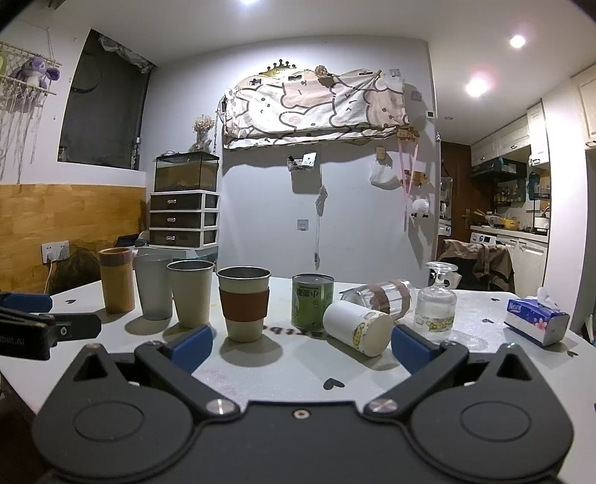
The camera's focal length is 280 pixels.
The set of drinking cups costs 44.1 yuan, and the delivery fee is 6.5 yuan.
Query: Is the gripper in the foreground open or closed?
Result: Open
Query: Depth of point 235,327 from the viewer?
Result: About 0.386 m.
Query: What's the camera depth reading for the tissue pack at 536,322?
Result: About 0.341 m.
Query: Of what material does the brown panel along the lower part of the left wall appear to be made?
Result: Wood
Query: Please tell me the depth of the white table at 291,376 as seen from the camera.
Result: About 0.311 m.
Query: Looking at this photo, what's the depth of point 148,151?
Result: About 1.451 m.
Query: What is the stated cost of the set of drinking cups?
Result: 44.1 yuan
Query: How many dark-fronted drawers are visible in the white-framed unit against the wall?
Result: Three
